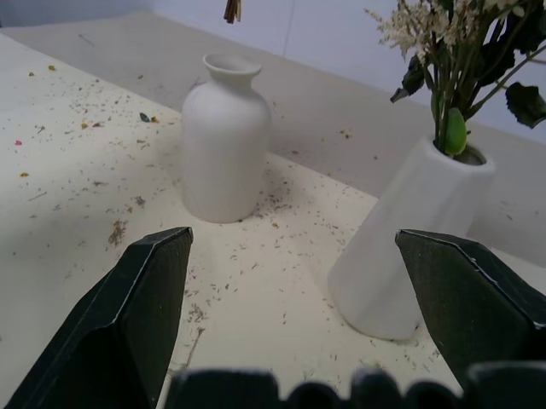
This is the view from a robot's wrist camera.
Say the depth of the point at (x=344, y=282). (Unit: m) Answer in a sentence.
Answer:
The distance from the camera to the point at (x=344, y=282) is 0.239 metres.
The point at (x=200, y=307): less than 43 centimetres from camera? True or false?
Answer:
true
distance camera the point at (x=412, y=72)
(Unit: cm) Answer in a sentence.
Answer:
The range from the camera to the point at (x=412, y=72) is 19.3 centimetres.
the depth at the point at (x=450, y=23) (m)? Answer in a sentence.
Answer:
The camera sees the point at (x=450, y=23) at a depth of 0.154 metres.
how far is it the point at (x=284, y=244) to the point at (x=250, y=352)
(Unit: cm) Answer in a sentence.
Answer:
Between the point at (x=284, y=244) and the point at (x=250, y=352), the distance is 10.6 centimetres.
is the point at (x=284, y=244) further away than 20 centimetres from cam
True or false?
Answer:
true
